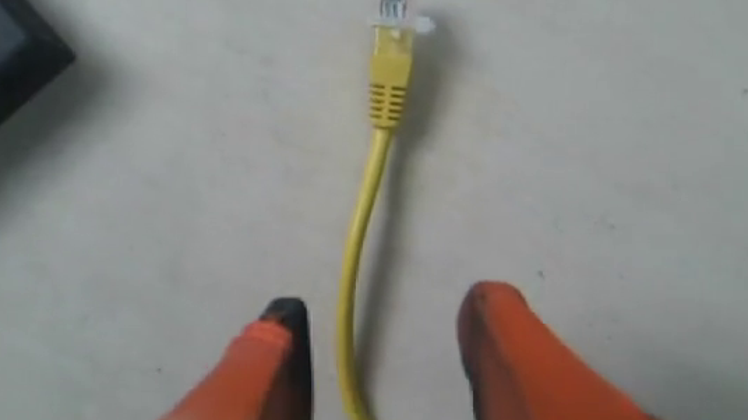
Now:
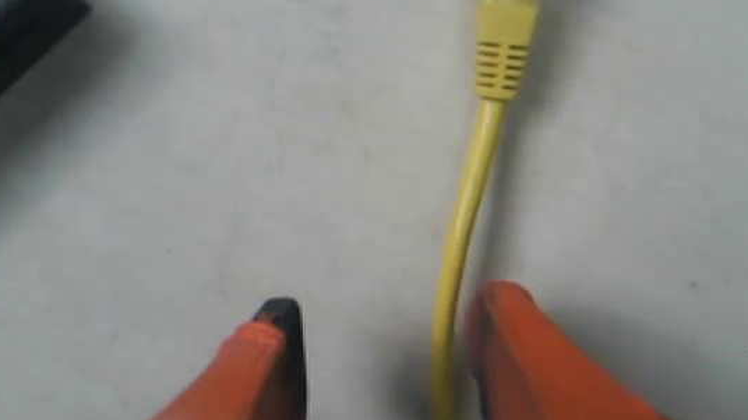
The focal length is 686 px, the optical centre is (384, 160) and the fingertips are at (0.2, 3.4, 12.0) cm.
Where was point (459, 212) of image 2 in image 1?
[356, 216]
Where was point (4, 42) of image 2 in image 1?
[8, 81]
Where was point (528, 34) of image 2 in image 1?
[405, 78]
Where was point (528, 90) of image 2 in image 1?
[410, 121]
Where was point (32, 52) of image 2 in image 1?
[28, 90]
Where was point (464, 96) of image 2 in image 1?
[362, 127]
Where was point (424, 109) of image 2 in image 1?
[333, 136]
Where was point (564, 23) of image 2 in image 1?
[440, 74]
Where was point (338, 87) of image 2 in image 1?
[268, 120]
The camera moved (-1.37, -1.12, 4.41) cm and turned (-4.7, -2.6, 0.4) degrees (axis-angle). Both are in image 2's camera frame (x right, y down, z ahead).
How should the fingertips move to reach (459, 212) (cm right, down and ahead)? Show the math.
Match in image 1: (356, 216)
Lens distortion: small
Without the rotation = (356, 216) rotated by (4.7, 2.6, -0.4) degrees = (387, 160)
Disparity in x = 387 − 459 = -72 px
Pixels from centre = 387 − 384 = 3 px
Depth = (focal length × move right − pixels from centre × move ahead) ÷ disparity = (686 × (-1.37) − 3 × 4.41) ÷ (-72) = (-939.82 − 13.23) ÷ (-72) = -953.05 ÷ (-72) = 13.2 cm
Right of the camera = (x − centre x) × depth ÷ focal length = (459 − 384) × 13.2 ÷ 686 = 1.4 cm
Down from the camera = (y − centre y) × depth ÷ focal length = (212 − 160) × 13.2 ÷ 686 = 1.0 cm
Offset = (right, down, depth) − fingertips = (1.4, 1.0, 13.2) − (0.2, 3.4, 12.0) = (1.2, -2.4, 1.2) cm
If I closed now, would that point be between the fingertips? no
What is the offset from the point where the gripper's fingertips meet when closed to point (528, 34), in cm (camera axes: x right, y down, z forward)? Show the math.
Match in image 1: (405, 78)
Lens distortion: small
Without the rotation = (405, 78) rotated by (4.7, 2.6, -0.4) degrees = (436, 20)
Disparity in x = 436 − 528 = -92 px
Pixels from centre = 436 − 384 = 52 px
Depth = (focal length × move right − pixels from centre × move ahead) ÷ disparity = (686 × (-1.37) − 52 × 4.41) ÷ (-92) = (-939.82 − 229.32) ÷ (-92) = -1169.14 ÷ (-92) = 12.7 cm
Right of the camera = (x − centre x) × depth ÷ focal length = (528 − 384) × 12.7 ÷ 686 = 2.7 cm
Down from the camera = (y − centre y) × depth ÷ focal length = (34 − 160) × 12.7 ÷ 686 = -2.3 cm
Offset = (right, down, depth) − fingertips = (2.7, -2.3, 12.7) − (0.2, 3.4, 12.0) = (2.5, -5.7, 0.7) cm
If I closed now, would that point be between the fingertips? no
